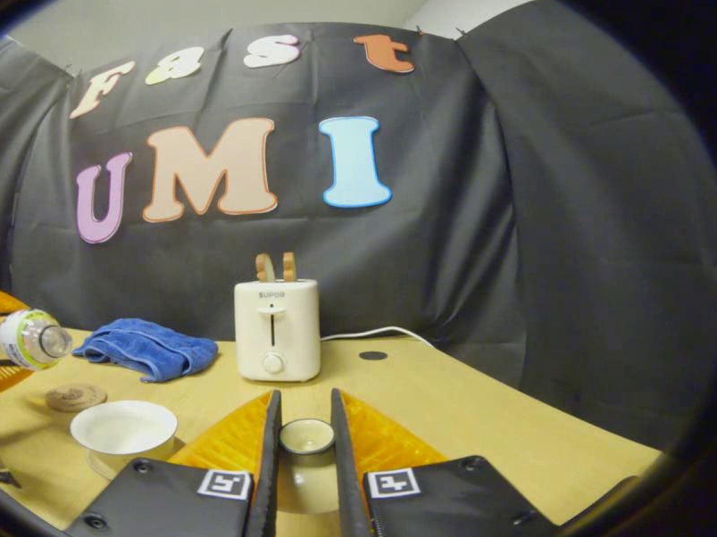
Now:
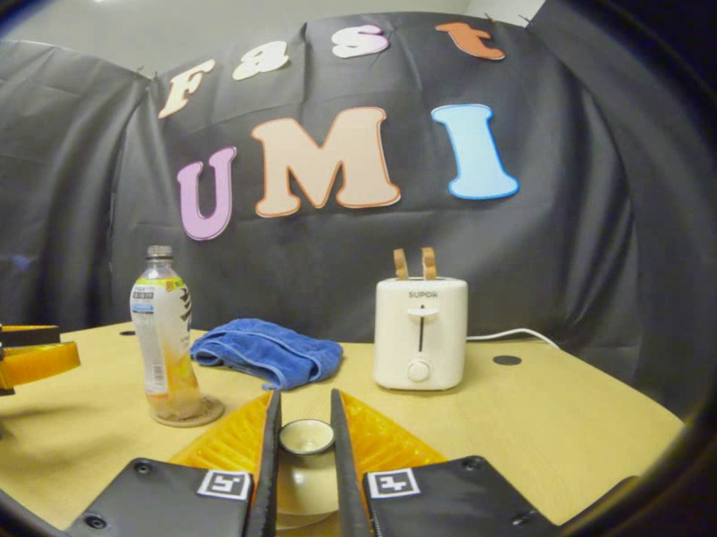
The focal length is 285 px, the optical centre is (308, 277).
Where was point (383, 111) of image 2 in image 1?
[272, 122]
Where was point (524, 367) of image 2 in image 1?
[389, 361]
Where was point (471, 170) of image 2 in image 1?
[346, 180]
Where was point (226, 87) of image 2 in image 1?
[136, 91]
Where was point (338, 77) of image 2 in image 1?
[241, 86]
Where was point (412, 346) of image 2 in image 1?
[265, 341]
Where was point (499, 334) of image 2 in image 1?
[369, 332]
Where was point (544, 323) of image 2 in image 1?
[414, 321]
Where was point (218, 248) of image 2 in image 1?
[108, 251]
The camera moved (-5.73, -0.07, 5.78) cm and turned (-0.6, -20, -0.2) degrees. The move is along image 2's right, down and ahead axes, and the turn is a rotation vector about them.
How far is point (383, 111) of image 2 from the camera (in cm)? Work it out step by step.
Match in image 1: (272, 122)
Lens distortion: too large to triangulate
Estimated depth ≈ 64.3 cm
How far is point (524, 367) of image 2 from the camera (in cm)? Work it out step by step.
Match in image 1: (389, 361)
Lens distortion: too large to triangulate
Estimated depth ≈ 37.5 cm
